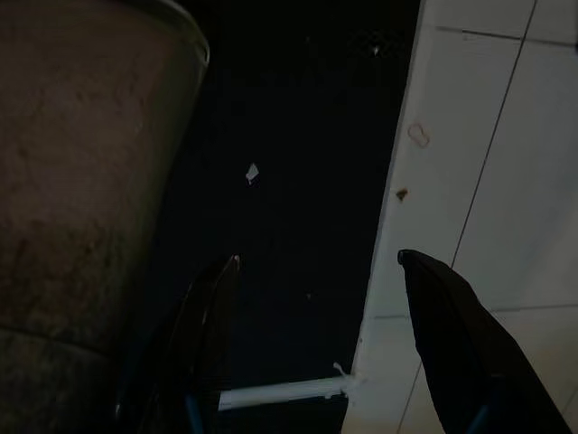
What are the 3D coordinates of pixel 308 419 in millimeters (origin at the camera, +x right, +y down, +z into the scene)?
(47, 512, 905)

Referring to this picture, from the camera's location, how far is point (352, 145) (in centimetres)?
65.4

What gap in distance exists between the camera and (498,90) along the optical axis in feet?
2.18

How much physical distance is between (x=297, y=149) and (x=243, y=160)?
0.313 ft

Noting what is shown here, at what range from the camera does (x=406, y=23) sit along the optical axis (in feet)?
1.94

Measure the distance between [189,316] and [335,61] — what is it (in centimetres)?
58.0

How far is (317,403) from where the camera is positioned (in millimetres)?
894

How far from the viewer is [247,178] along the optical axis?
0.63 metres

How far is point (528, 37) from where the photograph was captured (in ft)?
2.08

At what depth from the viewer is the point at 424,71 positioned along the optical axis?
0.62 m

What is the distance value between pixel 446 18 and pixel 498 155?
0.945ft

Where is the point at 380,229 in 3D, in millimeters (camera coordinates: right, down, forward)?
(185, 33, 743)

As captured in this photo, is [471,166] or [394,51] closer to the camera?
[394,51]

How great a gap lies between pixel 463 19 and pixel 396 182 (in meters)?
0.29

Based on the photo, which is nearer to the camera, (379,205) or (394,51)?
(394,51)

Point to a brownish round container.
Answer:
[81,181]

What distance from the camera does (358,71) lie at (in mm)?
600
